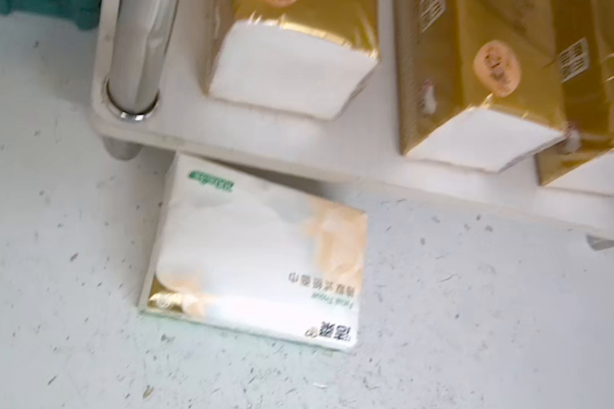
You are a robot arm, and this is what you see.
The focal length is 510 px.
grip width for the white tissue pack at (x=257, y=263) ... 9 cm
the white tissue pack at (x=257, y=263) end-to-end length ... 13 cm
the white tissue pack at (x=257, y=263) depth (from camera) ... 30 cm
